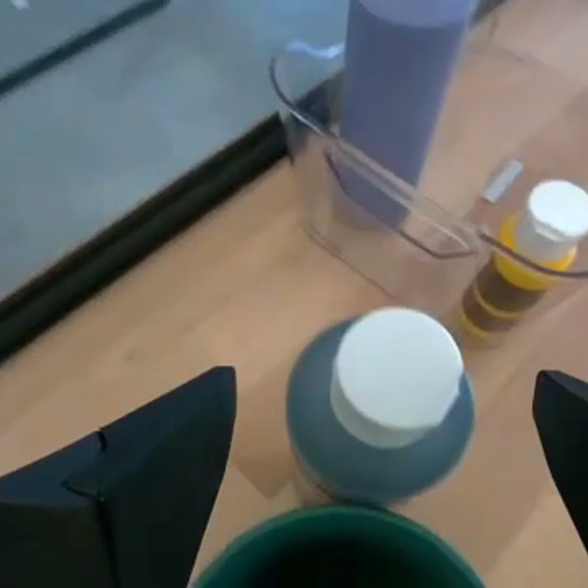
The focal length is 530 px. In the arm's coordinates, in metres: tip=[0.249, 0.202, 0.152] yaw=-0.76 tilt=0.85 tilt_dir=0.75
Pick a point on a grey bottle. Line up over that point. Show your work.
Grey bottle: at (378, 407)
Where the gripper would land: (383, 391)
Offset right in the picture ≈ -0.001 m
Offset up in the picture ≈ -0.004 m
Picture right, in the arm's axes = (cos(yaw), sin(yaw)) = (cos(-0.76), sin(-0.76)) = (0.725, -0.689)
Picture up, in the arm's axes = (-sin(yaw), cos(yaw)) = (0.689, 0.725)
Move = offset right × picture right + offset up × picture up = -0.001 × (0.725, -0.689) + (-0.004) × (0.689, 0.725) = (-0.003, -0.002) m
Target = tip + move = (0.249, 0.202) + (-0.003, -0.002) = (0.246, 0.200) m
Distance to move = √((-0.003)² + (-0.002)²) = 0.004 m
Lined up before the move (within 0.02 m)? 0.004 < 0.02, so yes
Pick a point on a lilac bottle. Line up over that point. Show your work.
Lilac bottle: at (404, 98)
Where the gripper would land: (383, 391)
Offset right in the picture ≈ 0.023 m
Offset up in the picture ≈ 0.151 m
Picture right, in the arm's axes = (cos(yaw), sin(yaw)) = (cos(-0.76), sin(-0.76)) = (0.725, -0.689)
Picture up, in the arm's axes = (-sin(yaw), cos(yaw)) = (0.689, 0.725)
Move = offset right × picture right + offset up × picture up = 0.023 × (0.725, -0.689) + 0.151 × (0.689, 0.725) = (0.121, 0.094) m
Target = tip + move = (0.249, 0.202) + (0.121, 0.094) = (0.370, 0.296) m
Distance to move = √(0.121² + 0.094²) = 0.153 m
Lined up before the move (within 0.02 m)? 0.153 ≥ 0.02, so no
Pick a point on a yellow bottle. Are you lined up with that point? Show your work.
Yellow bottle: at (536, 245)
Where the gripper would land: (383, 391)
Offset right in the picture ≈ 0.076 m
Offset up in the picture ≈ 0.086 m
Picture right, in the arm's axes = (cos(yaw), sin(yaw)) = (cos(-0.76), sin(-0.76)) = (0.725, -0.689)
Picture up, in the arm's axes = (-sin(yaw), cos(yaw)) = (0.689, 0.725)
Move = offset right × picture right + offset up × picture up = 0.076 × (0.725, -0.689) + 0.086 × (0.689, 0.725) = (0.114, 0.010) m
Target = tip + move = (0.249, 0.202) + (0.114, 0.010) = (0.363, 0.212) m
Distance to move = √(0.114² + 0.010²) = 0.114 m
Lined up (within 0.02 m)? 0.114 ≥ 0.02, so no
